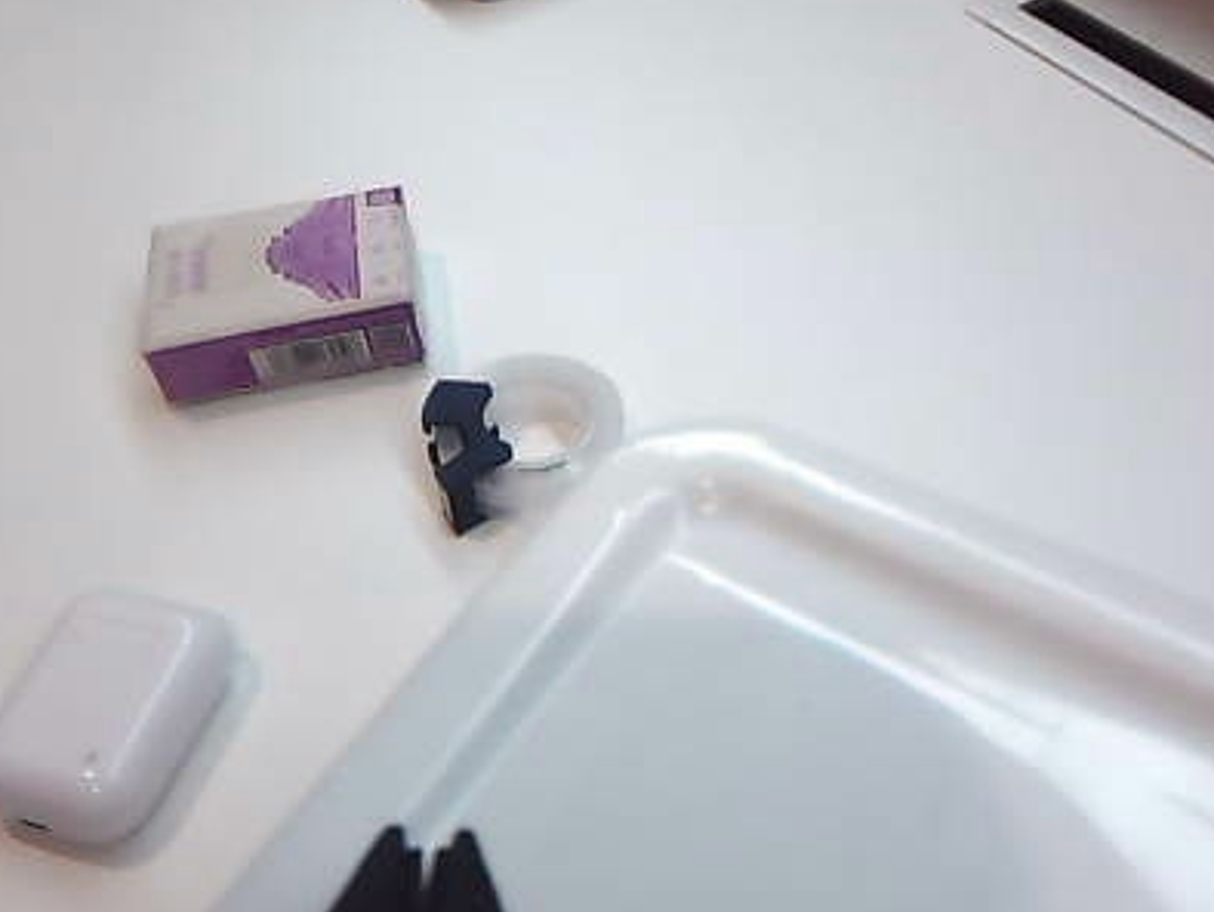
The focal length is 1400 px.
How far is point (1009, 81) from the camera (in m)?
0.451
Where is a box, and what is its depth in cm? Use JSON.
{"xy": [294, 294], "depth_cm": 37.5}
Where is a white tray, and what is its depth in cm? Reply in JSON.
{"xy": [848, 787], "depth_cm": 28.5}
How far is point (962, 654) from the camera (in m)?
0.304
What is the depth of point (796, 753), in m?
0.292
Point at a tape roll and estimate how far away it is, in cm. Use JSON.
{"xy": [556, 408], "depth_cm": 35.9}
